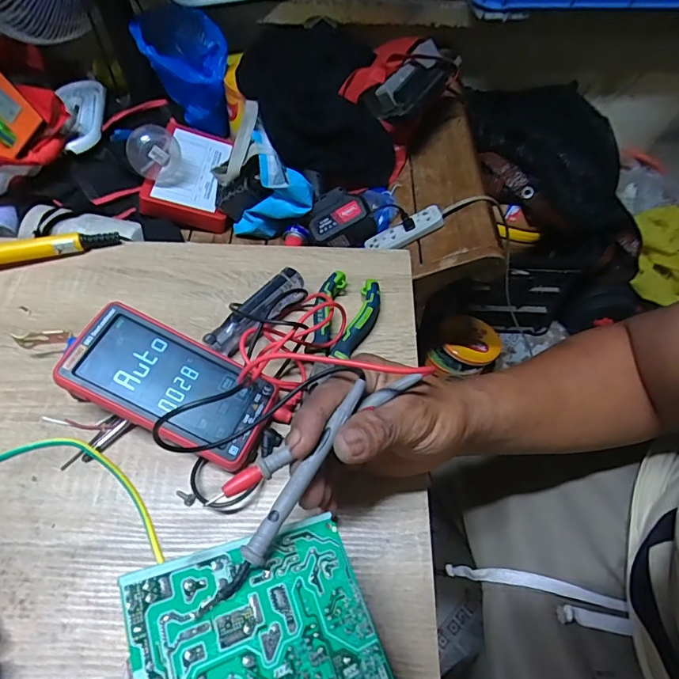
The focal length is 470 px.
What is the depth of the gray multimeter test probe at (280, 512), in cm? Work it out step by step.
Opposite edges: (363, 378), (202, 614)
True size ≈ 14.9 cm
Size in the image = √((363 - 202)² + (614 - 378)²) = 286 px
Distance from the camera = focal length × true size / size in the image = 470 × 14.9 / 286 = 24.5 cm
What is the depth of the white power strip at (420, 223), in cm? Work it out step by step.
Opposite edges: (367, 249), (440, 209)
True size ≈ 15.6 cm
Size in the image = √((440 - 367)² + (249 - 209)²) = 83 px
Distance from the camera = focal length × true size / size in the image = 470 × 15.6 / 83 = 88.3 cm
